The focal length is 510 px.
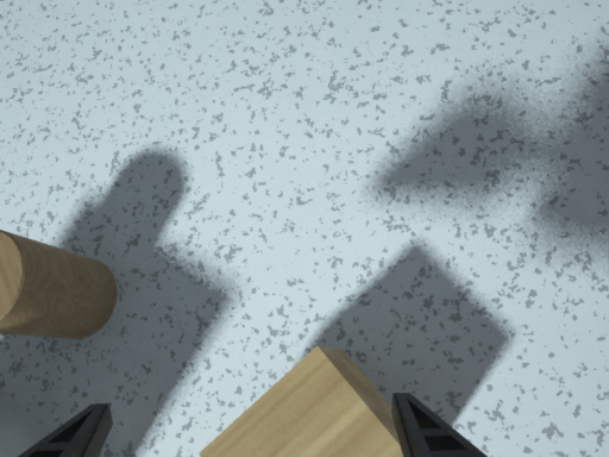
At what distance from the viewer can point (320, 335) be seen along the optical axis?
19.7cm

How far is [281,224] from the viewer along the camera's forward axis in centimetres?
21.2

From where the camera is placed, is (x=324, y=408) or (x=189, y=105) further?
(x=189, y=105)

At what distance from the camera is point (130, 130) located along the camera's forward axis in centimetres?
24.2

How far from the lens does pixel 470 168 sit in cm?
19.9

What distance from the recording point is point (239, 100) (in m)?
0.23

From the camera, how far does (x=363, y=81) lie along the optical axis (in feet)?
0.72

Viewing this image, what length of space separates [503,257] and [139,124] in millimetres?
171

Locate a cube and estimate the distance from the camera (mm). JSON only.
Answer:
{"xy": [314, 415], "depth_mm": 144}

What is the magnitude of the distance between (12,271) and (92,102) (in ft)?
0.36

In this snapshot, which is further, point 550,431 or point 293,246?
point 293,246

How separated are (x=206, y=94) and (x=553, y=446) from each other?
0.647ft

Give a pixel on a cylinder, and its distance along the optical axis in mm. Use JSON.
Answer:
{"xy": [51, 290], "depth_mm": 183}

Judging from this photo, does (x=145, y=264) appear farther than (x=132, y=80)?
No

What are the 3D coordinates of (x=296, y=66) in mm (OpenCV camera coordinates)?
(-3, -73, 229)

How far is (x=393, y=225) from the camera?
7.90 inches

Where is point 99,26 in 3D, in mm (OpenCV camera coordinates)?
(-105, -103, 262)

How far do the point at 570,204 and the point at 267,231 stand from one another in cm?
11.6

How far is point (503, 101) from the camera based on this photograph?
20.3 centimetres
